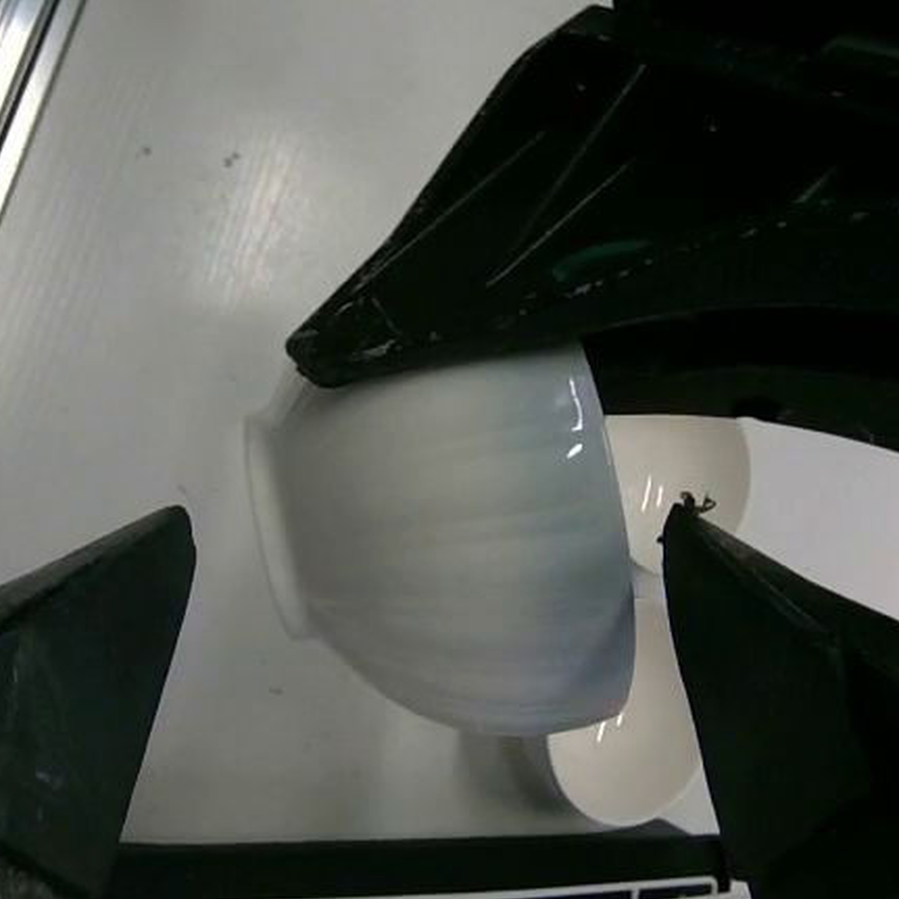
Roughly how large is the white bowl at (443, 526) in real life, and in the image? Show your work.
Real span ≈ 6.9 cm
Edges: (424, 371), (459, 726)
Span in the image = sqrt((459 - 424)^2 + (726 - 371)^2) = 357 px
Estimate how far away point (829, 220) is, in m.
0.11
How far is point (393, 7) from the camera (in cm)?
45.5
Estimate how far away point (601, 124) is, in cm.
14.6
